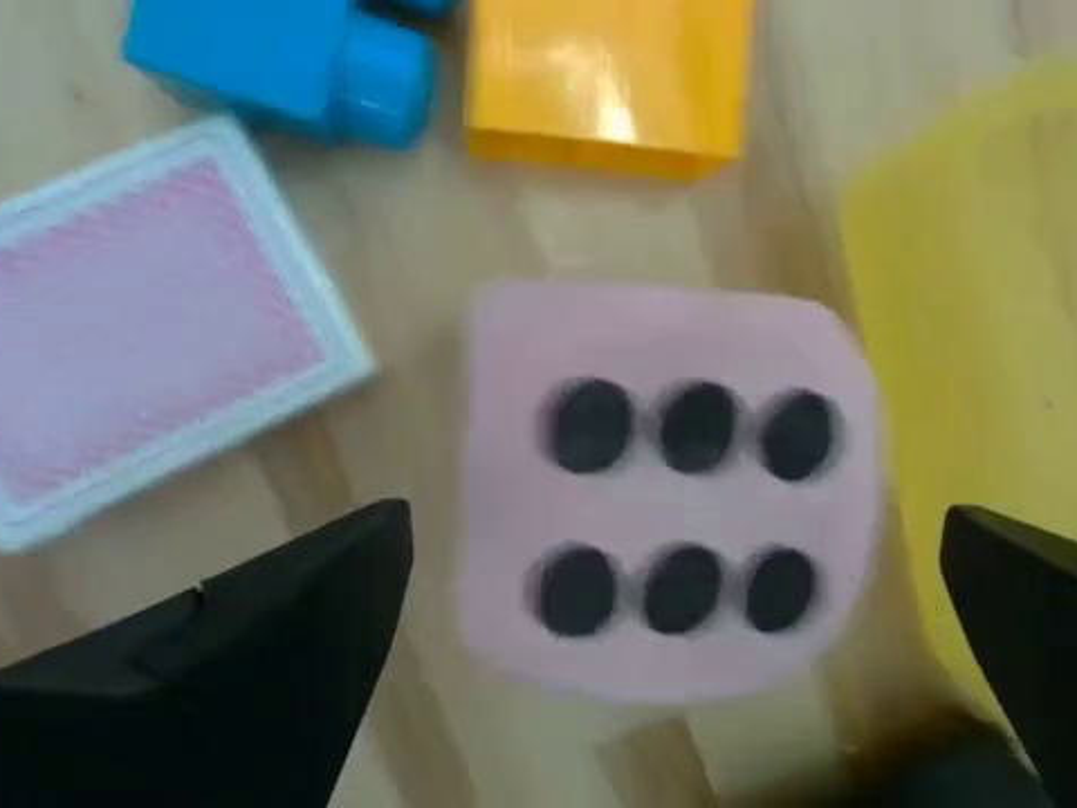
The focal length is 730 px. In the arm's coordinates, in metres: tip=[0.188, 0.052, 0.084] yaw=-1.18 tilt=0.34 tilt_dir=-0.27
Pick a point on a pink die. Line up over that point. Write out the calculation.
Pink die: at (674, 481)
Spot straight below the gripper: (648, 503)
Gap right in the picture ~ 0.005 m
Gap up in the picture ~ 0.004 m
Picture right, in the arm's axes = (cos(yaw), sin(yaw)) = (cos(-1.18), sin(-1.18)) = (0.381, -0.925)
Picture up, in the arm's axes = (-sin(yaw), cos(yaw)) = (0.925, 0.381)
Move = gap right * picture right + gap up * picture up = 0.005 * (0.381, -0.925) + 0.004 * (0.925, 0.381) = (0.006, -0.003) m
Target = tip + move = (0.188, 0.052) + (0.006, -0.003) = (0.194, 0.049) m
Length of the move = sqrt(0.006**2 + (-0.003)**2) = 0.007 m
Lined up before moving (within 0.02 m)? 0.007 < 0.02, so yes
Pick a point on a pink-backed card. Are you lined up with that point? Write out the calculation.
Pink-backed card: at (126, 324)
Spot straight below the gripper: (648, 503)
Gap right in the picture ~ -0.104 m
Gap up in the picture ~ 0.032 m
Picture right, in the arm's axes = (cos(yaw), sin(yaw)) = (cos(-1.18), sin(-1.18)) = (0.381, -0.925)
Picture up, in the arm's axes = (-sin(yaw), cos(yaw)) = (0.925, 0.381)
Move = gap right * picture right + gap up * picture up = -0.104 * (0.381, -0.925) + 0.032 * (0.925, 0.381) = (-0.010, 0.108) m
Target = tip + move = (0.188, 0.052) + (-0.010, 0.108) = (0.178, 0.160) m
Length of the move = sqrt((-0.010)**2 + 0.108**2) = 0.108 m
Lined up (within 0.02 m)? 0.108 >= 0.02, so no
